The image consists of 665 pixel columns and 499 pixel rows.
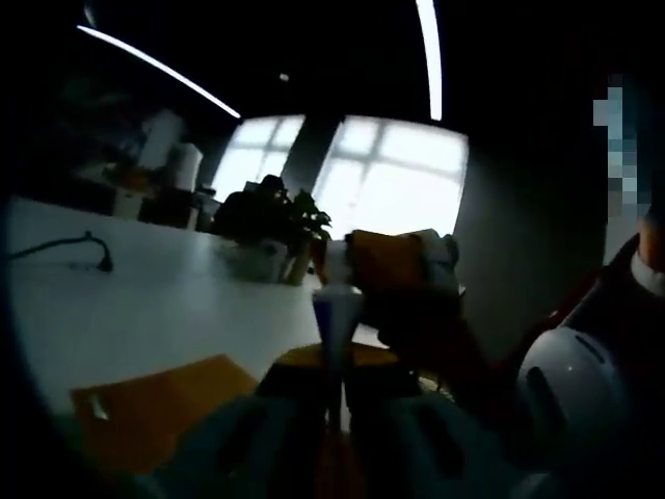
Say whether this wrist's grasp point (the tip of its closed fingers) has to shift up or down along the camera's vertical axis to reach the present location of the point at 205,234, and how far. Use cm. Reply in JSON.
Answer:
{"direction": "up", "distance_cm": 13.4}

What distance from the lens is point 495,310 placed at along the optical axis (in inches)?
71.78

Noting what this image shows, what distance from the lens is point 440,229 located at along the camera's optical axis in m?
2.364

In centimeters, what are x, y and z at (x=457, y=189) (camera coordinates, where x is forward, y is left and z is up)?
(231.3, -143.9, 71.4)

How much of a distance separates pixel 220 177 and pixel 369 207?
323.8cm

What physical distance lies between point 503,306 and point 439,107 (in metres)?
2.244

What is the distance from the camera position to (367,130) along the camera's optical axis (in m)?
2.841

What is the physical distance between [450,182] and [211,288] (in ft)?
8.808

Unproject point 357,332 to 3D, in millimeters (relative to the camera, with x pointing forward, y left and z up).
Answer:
(556, -50, -225)

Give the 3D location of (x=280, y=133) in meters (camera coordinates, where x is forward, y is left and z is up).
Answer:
(3.420, 1.061, 2.050)

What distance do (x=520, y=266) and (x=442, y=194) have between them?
1265mm

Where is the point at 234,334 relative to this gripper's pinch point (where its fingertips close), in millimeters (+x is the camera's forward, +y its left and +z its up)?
(201, 179, -98)

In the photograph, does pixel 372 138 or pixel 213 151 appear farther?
pixel 213 151

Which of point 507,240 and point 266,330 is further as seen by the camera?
point 507,240

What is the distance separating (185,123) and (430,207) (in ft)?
17.592

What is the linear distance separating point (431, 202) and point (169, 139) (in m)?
5.383

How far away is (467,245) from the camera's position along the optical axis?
6.968 ft

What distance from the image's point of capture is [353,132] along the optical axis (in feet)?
9.566

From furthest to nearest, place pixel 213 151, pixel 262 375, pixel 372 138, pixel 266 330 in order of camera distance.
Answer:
pixel 213 151 > pixel 372 138 > pixel 266 330 > pixel 262 375

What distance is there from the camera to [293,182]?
3.144m

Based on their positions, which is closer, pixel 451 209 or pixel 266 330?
pixel 266 330

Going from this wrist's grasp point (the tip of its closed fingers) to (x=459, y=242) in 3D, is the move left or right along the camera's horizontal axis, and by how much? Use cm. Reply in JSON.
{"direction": "right", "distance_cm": 134.4}

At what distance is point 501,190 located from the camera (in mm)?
1955

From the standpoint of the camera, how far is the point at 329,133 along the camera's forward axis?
9.948 ft

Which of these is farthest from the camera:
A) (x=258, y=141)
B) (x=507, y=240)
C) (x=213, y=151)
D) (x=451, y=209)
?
(x=213, y=151)

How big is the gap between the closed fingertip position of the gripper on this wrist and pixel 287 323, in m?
0.369

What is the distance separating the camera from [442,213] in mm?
2369
